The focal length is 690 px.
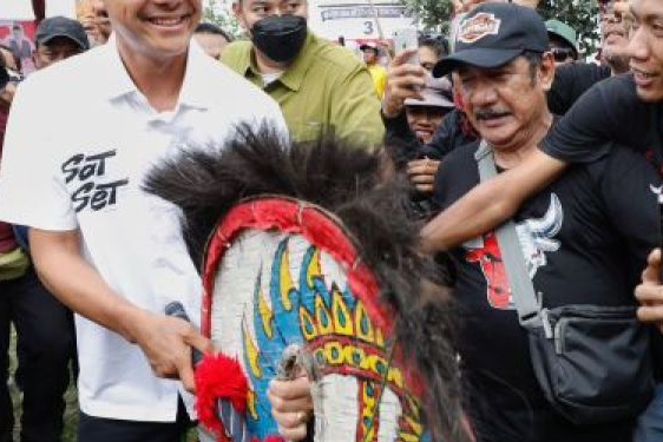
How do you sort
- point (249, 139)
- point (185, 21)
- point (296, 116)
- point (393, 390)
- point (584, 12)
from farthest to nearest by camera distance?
point (584, 12) > point (296, 116) > point (185, 21) > point (249, 139) > point (393, 390)

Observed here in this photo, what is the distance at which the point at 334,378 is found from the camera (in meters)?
1.35

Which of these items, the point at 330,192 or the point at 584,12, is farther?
the point at 584,12

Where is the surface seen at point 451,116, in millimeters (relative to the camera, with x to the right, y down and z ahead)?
(561, -490, 3150)

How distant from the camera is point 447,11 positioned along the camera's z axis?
48.2ft

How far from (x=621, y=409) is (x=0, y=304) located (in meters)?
3.16

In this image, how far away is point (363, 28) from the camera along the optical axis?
74.0 feet

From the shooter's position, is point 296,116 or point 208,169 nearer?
point 208,169

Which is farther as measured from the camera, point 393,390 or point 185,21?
point 185,21

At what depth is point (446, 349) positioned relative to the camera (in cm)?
121

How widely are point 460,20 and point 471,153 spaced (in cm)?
41

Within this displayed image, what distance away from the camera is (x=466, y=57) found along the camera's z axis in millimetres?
1906

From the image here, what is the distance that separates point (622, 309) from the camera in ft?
5.67

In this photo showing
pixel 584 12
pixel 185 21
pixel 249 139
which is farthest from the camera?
pixel 584 12

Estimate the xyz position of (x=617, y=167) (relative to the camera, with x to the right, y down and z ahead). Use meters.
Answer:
(0.74, -0.14, 1.72)

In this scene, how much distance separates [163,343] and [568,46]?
3.61 m

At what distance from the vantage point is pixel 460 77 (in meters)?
1.99

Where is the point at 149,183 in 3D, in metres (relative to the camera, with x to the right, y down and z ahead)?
(-0.42, -0.09, 1.64)

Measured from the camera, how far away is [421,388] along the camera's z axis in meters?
1.19

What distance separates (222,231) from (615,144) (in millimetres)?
1033

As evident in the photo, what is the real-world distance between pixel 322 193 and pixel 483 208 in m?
0.65

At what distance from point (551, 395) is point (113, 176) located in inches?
49.8

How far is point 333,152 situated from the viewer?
4.73ft
